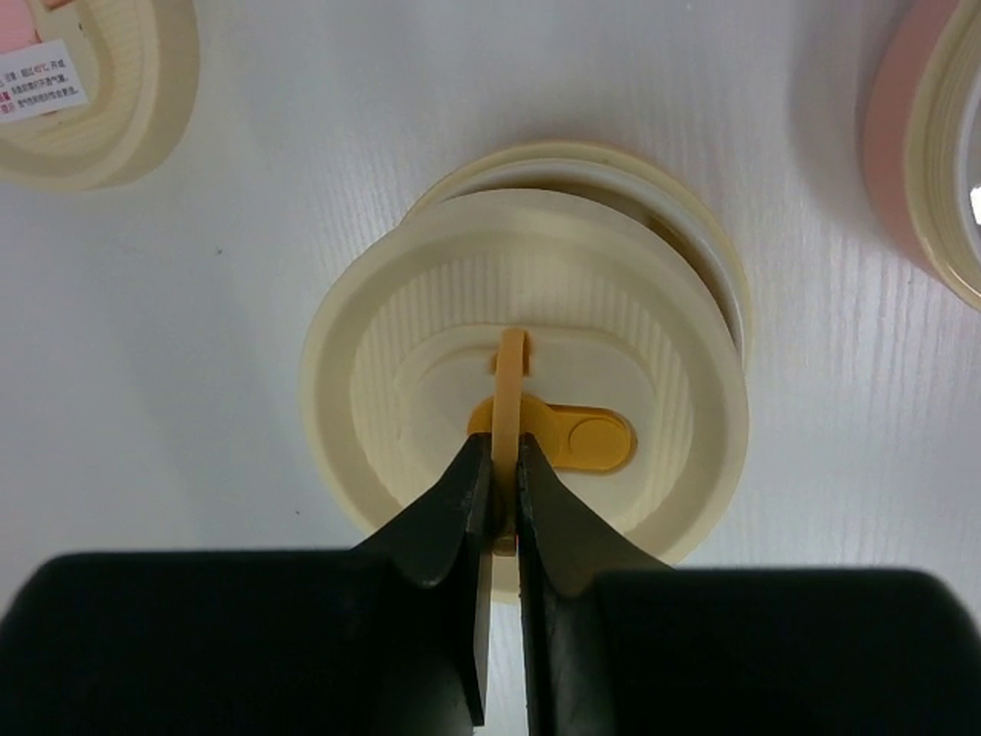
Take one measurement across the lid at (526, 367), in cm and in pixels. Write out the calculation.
Actual span ~ 11.2 cm
Edges: (305, 345), (745, 390)
Span in the image = sqrt((745 - 305)**2 + (390 - 345)**2) = 442 px
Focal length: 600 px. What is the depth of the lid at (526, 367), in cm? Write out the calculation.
Depth = focal length * actual span / span in the image = 600 * 11.2 / 442 = 15.2 cm
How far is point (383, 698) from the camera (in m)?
0.035
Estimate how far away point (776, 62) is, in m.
0.179
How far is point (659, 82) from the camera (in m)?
0.187
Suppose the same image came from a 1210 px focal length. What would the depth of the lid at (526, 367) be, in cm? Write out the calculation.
Depth = focal length * actual span / span in the image = 1210 * 11.2 / 442 = 30.7 cm
